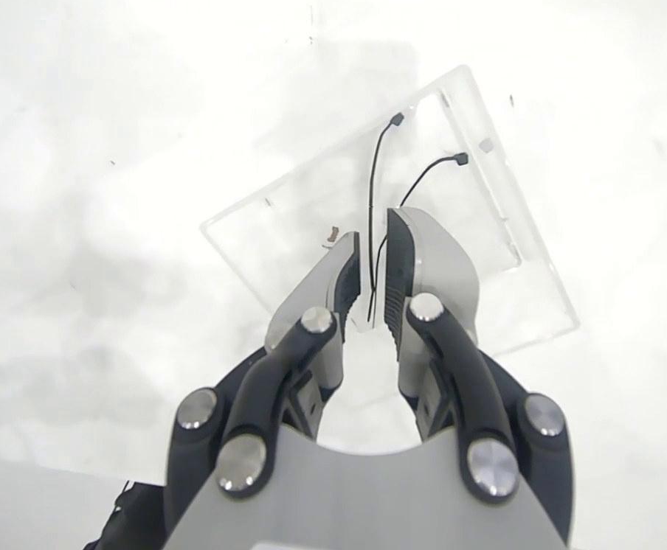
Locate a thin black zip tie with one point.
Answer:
(371,213)

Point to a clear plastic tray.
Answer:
(533,280)

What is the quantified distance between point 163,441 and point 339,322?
214mm

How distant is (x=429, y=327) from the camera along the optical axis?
0.075 meters

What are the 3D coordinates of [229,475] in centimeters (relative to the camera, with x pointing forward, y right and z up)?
(6.1, -1.6, -3.2)

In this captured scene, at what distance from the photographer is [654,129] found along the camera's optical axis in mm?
104

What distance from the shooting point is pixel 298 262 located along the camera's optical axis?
0.160m

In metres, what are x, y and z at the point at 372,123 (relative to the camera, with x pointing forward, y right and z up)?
(0.122, 0.016, 0.060)

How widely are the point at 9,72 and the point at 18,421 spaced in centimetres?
22.4

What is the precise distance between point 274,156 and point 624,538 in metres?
0.330

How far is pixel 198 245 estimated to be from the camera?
16.5cm

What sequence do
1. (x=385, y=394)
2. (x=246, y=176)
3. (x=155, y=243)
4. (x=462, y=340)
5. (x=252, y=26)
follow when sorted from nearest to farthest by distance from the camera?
1. (x=462, y=340)
2. (x=252, y=26)
3. (x=246, y=176)
4. (x=155, y=243)
5. (x=385, y=394)

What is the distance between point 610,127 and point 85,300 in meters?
0.258

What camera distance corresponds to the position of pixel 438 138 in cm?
12.0

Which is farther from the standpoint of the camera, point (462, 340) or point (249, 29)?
point (249, 29)

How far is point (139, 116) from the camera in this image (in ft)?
0.451

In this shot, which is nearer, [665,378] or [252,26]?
[252,26]

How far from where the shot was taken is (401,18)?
0.102 meters

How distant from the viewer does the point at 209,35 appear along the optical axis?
117 mm
